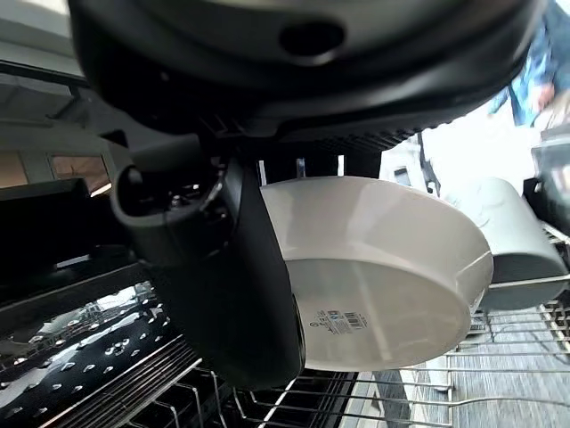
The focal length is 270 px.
camera to point column 188, row 324 distance pls
Answer in millimeters.
=> roughly 72 mm
dist point column 250, row 374 to point column 215, row 311? Answer in millimeters.
=> roughly 29 mm
Say whether point column 291, row 186 is located less than 200 mm from the camera that shot this.
=> yes
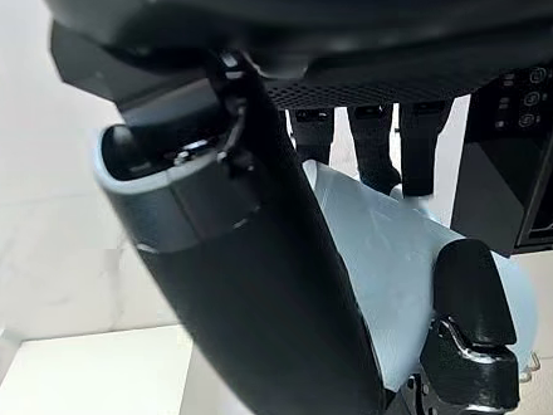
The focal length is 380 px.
camera to point column 328, row 369 distance pls
Answer in millimeters.
=> roughly 75 mm
dist point column 244, row 250 to point column 283, row 213? Answer in millimeters.
=> roughly 9 mm
Say whether point column 368, row 403 is located less than 60 mm from the camera that shot this.
=> no
